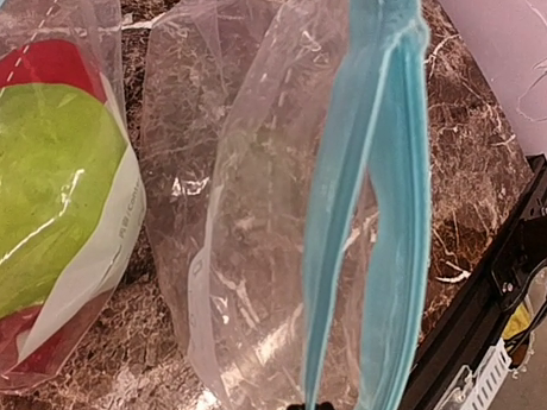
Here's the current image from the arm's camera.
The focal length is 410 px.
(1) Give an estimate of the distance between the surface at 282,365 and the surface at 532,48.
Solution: 57.3 centimeters
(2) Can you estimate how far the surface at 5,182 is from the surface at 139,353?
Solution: 15.1 centimeters
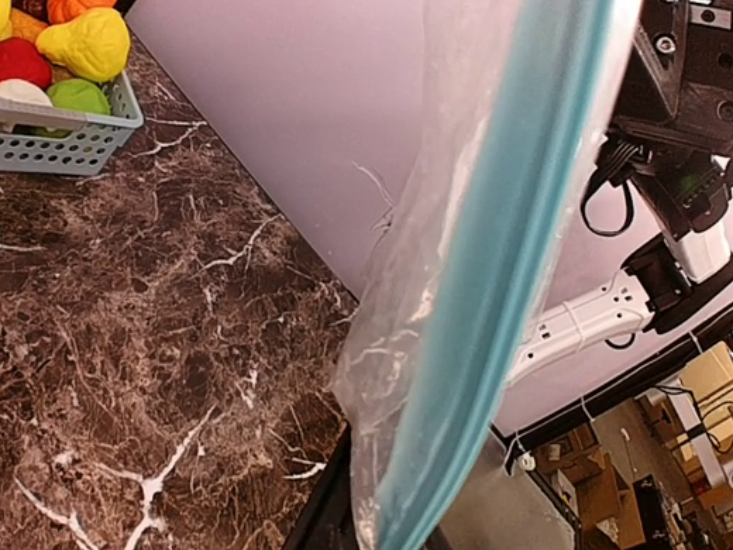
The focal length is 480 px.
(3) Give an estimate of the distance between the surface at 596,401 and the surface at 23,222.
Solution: 77.5 centimeters
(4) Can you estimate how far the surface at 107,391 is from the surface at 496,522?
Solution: 53.7 centimeters
